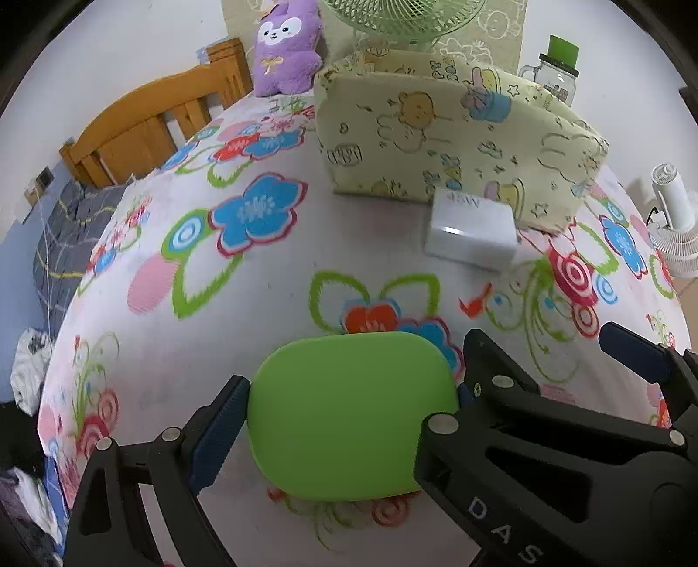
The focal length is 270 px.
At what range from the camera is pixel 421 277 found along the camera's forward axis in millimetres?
156

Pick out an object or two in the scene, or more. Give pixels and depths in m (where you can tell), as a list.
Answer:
- floral bedsheet (174,349): 0.142 m
- purple plush toy (286,47)
- green fan (402,17)
- wooden headboard (152,122)
- flat rounded case (353,414): 0.100 m
- white charger block (473,229): 0.141 m

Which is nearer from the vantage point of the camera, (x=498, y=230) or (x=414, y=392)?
(x=414, y=392)

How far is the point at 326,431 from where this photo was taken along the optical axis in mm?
97

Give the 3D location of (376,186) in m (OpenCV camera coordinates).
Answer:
(0.018, -0.085, 0.179)

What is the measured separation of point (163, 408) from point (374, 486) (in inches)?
5.01

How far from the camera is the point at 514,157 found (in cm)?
12.4

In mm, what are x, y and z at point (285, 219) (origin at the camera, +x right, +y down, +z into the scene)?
(-49, -63, 187)

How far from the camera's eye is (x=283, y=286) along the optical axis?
0.16 meters

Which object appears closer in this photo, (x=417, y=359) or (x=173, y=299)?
(x=417, y=359)

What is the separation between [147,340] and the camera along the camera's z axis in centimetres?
14.5

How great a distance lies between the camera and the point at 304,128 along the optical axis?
0.27 meters

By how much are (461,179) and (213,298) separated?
181mm

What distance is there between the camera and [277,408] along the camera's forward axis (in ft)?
0.33

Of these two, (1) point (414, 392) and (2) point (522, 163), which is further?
(2) point (522, 163)

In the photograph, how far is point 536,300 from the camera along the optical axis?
0.14 meters

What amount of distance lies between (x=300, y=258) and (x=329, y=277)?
0.03 m

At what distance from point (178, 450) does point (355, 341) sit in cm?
8.1
